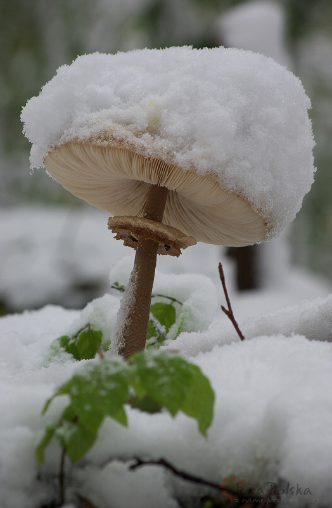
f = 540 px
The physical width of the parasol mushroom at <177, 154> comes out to 6.5 inches.
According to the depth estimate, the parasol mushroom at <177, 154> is 11.6 inches from the camera.
